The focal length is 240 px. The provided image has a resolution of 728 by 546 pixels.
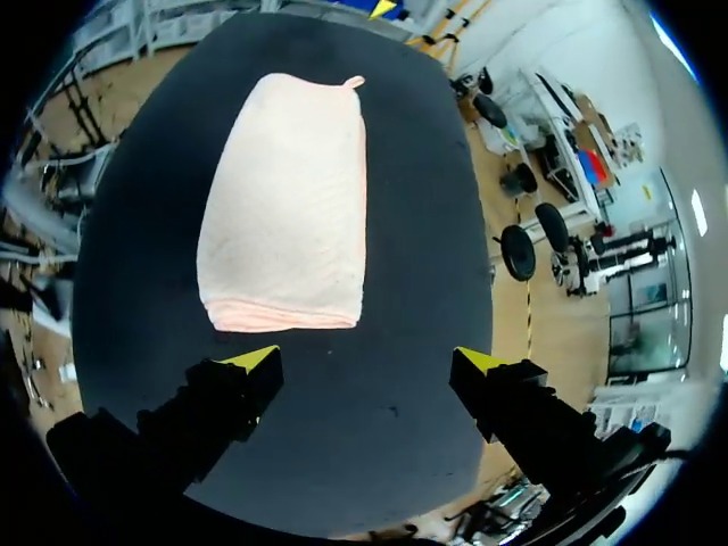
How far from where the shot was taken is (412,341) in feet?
1.012

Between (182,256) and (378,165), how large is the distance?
30.3cm

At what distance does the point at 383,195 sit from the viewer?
1.109 feet

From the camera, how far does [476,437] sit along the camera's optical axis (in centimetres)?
31.5

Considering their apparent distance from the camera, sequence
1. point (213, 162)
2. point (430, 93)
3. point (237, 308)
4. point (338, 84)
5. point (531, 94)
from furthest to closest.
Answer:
point (531, 94) > point (430, 93) > point (338, 84) > point (213, 162) > point (237, 308)

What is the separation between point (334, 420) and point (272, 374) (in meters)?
0.216

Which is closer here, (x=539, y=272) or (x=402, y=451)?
(x=402, y=451)

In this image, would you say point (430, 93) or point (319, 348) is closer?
point (319, 348)

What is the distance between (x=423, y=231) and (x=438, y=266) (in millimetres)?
57

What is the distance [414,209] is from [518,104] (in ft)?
7.547

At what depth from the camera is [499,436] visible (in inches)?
2.29

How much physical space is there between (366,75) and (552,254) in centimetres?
223.1

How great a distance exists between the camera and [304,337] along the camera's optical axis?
26.0cm

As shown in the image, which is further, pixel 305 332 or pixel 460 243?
pixel 460 243

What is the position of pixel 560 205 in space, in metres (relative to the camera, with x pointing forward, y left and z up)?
(1.994, -2.144, 0.741)

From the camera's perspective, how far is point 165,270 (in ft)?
0.685

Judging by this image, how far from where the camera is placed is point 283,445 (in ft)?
0.717

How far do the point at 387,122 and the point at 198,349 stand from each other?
17.83 inches

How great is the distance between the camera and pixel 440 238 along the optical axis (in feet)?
1.185

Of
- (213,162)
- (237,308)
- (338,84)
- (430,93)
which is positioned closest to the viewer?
(237,308)

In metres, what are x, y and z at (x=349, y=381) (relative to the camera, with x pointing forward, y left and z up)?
(0.268, 0.024, -0.134)

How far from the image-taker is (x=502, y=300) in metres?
1.368

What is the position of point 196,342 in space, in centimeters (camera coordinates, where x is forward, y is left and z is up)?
(21.0, 19.6, -8.1)
